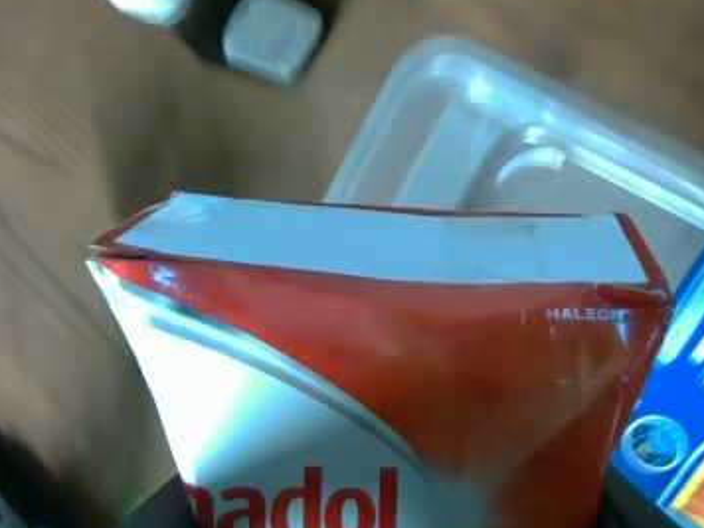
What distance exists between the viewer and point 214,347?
7.4 cm

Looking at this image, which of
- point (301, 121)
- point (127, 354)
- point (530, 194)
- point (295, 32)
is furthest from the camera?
point (127, 354)

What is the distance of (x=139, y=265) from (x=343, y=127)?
0.857ft

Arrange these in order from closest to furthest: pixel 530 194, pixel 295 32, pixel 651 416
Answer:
pixel 651 416
pixel 530 194
pixel 295 32

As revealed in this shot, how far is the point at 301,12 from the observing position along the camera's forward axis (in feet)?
1.007

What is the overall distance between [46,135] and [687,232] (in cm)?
39.1

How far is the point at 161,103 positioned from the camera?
0.386 m

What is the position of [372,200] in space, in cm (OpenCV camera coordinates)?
(1.1, -3.1, 31.9)

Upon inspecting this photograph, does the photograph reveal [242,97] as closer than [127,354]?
Yes

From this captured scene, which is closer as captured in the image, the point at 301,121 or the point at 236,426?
the point at 236,426

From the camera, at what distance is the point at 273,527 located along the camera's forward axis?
80 millimetres

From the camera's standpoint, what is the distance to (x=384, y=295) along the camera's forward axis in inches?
2.85

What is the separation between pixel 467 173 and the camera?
29.4 centimetres

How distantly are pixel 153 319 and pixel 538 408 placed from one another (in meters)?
0.045

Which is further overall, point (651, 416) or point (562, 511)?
point (651, 416)

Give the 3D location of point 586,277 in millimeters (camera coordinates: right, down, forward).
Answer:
(27, 2, 73)

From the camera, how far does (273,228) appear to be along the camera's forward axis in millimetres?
86

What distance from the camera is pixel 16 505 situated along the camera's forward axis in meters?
0.438

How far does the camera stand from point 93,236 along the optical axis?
41.9cm

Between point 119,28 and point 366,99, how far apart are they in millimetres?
179

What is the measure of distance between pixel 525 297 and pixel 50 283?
0.431 m

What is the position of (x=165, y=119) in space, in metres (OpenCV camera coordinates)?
(-0.108, -0.084, 0.385)
